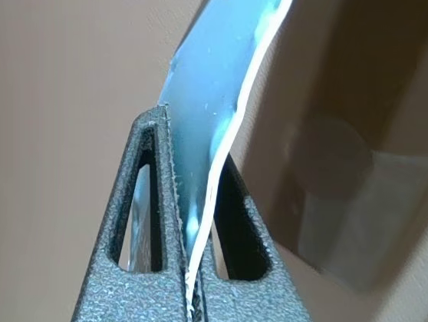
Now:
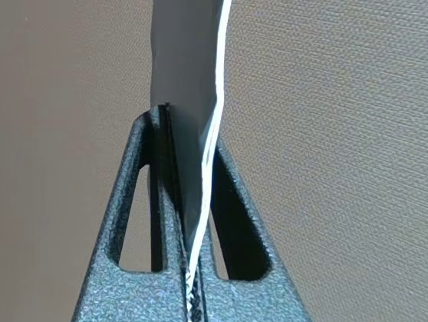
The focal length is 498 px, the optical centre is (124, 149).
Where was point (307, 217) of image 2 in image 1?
[153, 86]
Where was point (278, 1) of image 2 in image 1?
out of view
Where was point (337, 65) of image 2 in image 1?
out of view
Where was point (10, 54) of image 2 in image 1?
out of view
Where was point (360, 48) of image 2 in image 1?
out of view
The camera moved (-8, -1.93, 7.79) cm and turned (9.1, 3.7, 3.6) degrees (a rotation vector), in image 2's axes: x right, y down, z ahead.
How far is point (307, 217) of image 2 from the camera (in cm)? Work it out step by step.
Match in image 1: (153, 86)
Lens distortion: small
Corrected for the turn = (153, 86) rotated by (-9.1, -3.7, -3.6) degrees = (119, 165)
Parallax in x = 119 - 307 = -188 px
Pixels from centre = 119 - 124 = -5 px
Depth = (focal length * move right - pixels from centre * move ahead) / parallax = (498 * (-8) - (-5) * 7.79) / (-188) = (-3984 - (-38.95)) / (-188) = -3945.05 / (-188) = 21.0 cm
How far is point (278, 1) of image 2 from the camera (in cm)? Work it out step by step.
Match in image 1: out of view, so can't triangulate
Depth: about 19.5 cm
